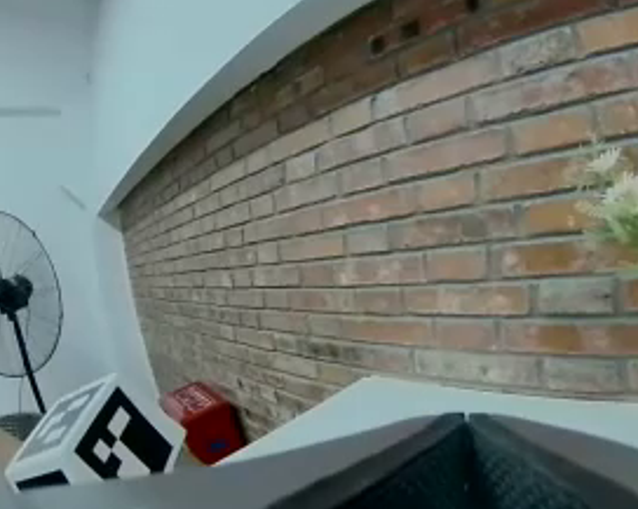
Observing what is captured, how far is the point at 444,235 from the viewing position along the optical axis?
52.2 centimetres

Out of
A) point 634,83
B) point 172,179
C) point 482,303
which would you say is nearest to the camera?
point 634,83

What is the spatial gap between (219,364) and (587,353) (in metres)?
1.22

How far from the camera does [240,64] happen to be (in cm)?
72.3

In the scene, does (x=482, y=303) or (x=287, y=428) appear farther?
(x=287, y=428)

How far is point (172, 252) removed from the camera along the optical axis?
153.2 centimetres

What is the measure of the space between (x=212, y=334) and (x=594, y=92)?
132.2 cm

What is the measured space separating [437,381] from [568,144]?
1.457 feet

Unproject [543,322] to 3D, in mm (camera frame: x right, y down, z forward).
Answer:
(297, 102, 415)

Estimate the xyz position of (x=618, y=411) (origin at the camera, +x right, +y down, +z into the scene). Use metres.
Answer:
(0.357, 0.219, 0.323)

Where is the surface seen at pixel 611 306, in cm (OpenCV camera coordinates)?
(35.2, 7.4, 33.6)

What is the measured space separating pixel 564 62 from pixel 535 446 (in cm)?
46.5

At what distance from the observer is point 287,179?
2.705 feet

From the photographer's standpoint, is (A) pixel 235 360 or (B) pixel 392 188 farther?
(A) pixel 235 360

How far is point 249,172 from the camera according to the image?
95.0cm

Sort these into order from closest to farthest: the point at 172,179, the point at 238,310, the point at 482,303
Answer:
the point at 482,303
the point at 238,310
the point at 172,179

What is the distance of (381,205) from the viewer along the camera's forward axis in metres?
0.61

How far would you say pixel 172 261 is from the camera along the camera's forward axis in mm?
1546

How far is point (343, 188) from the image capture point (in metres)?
0.68

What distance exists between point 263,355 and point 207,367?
1.679 ft

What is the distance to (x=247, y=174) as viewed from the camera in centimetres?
96.1

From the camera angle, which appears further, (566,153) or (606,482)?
(566,153)

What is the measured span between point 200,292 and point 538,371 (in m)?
1.16
